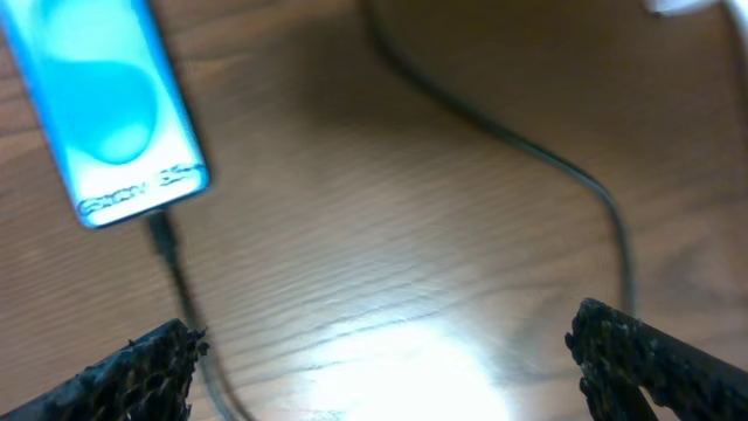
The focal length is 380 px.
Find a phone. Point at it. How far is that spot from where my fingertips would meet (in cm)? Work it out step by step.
Where the fingertips would meet: pixel (369, 348), depth ~ 9.5 cm
Phone: pixel (87, 46), depth ~ 19.5 cm
Ahead = object depth - fingertip depth = 19.5 - 9.5 = 10.0 cm
Right of the fingertips ~ -14.7 cm
Down from the fingertips ~ -11.9 cm
Distance = sqrt(ahead**2 + right**2 + down**2) = sqrt(10.0**2 + (-14.7)**2 + (-11.9)**2) = 21.4 cm
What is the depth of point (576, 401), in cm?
20.5
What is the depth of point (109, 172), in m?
0.20
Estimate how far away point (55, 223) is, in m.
0.21
